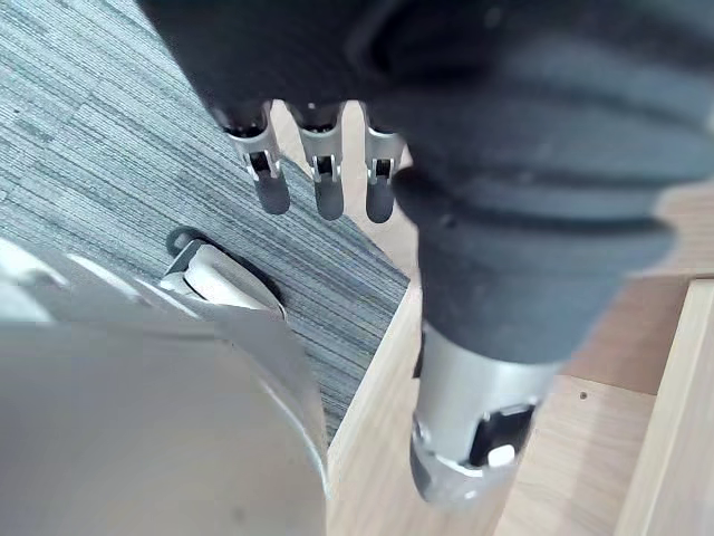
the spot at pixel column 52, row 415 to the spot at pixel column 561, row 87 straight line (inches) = 4.2
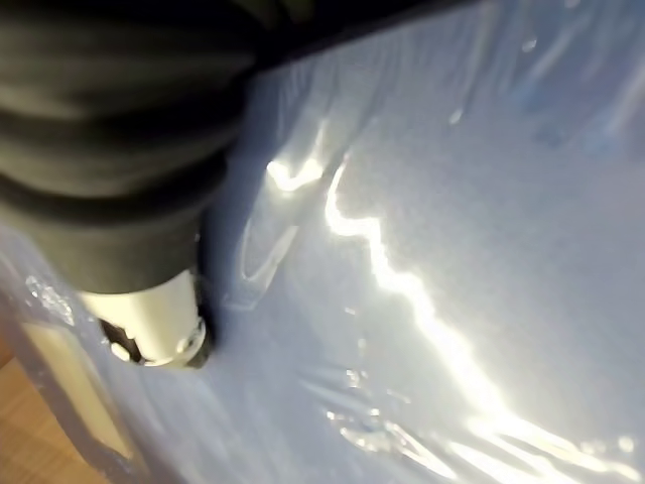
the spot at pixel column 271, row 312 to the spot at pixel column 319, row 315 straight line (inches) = 0.7
